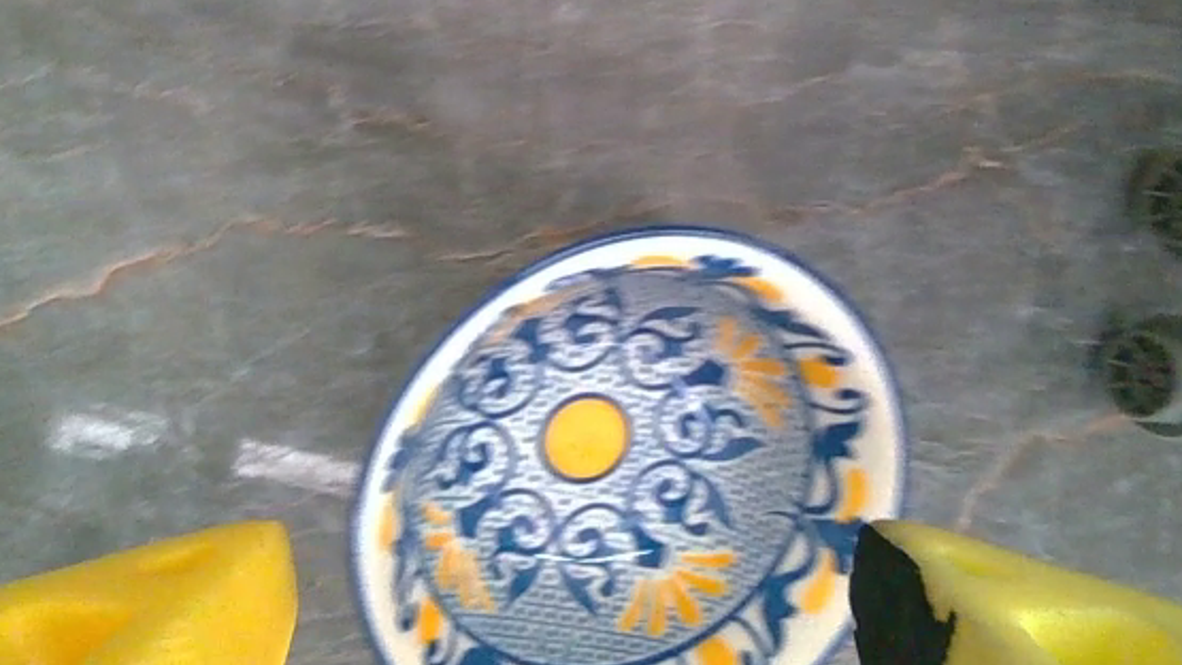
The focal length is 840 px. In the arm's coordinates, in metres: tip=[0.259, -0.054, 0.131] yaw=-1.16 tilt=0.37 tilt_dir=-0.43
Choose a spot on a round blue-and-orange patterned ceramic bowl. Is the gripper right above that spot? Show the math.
Round blue-and-orange patterned ceramic bowl: at (627, 597)
Going straight down, the gripper lands at: (459, 365)
Gap right in the picture: about 0.044 m
Gap up in the picture: about -0.077 m
Picture right, in the arm's axes = (cos(yaw), sin(yaw)) = (cos(-1.16), sin(-1.16)) = (0.399, -0.917)
Picture up, in the arm's axes = (-sin(yaw), cos(yaw)) = (0.917, 0.399)
Move = gap right * picture right + gap up * picture up = 0.044 * (0.399, -0.917) + (-0.077) * (0.917, 0.399) = (-0.053, -0.071) m
Goal = tip + move = (0.259, -0.054) + (-0.053, -0.071) = (0.206, -0.125) m
Length of the move = sqrt((-0.053)^2 + (-0.071)^2) = 0.089 m
Lined up (within 0.02 m)? 0.089 >= 0.02, so no
